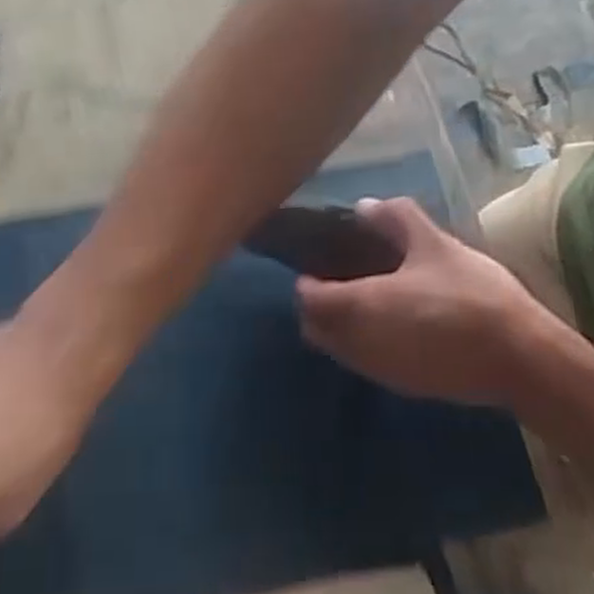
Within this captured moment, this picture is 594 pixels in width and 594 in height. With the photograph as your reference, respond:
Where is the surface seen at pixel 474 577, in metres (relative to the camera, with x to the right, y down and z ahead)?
(0.101, 0.161, 0.486)

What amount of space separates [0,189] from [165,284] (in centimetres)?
23.2

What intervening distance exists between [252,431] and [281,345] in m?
0.060

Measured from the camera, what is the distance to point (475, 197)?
1571 millimetres

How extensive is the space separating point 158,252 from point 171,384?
0.200m

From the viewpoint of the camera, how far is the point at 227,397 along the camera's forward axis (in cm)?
50.3

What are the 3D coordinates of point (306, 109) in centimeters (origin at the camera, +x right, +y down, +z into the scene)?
(0.4, -7.9, 30.9)

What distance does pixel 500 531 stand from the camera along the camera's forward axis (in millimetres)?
492

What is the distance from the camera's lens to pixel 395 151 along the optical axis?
547 millimetres

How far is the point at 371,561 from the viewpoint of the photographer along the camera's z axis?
0.479m

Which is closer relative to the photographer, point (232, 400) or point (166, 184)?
point (166, 184)

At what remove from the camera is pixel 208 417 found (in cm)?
49.5

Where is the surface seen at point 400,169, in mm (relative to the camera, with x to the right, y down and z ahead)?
(74, -94, 547)

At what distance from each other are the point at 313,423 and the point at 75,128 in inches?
10.26

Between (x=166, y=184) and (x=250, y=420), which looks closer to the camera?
(x=166, y=184)

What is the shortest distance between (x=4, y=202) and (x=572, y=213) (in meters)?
0.425

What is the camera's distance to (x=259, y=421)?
1.645ft

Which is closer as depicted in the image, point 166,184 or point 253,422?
point 166,184

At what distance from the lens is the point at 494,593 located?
1.595ft

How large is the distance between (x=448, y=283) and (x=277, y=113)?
13.8 centimetres

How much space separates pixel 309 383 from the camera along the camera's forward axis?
51.3cm
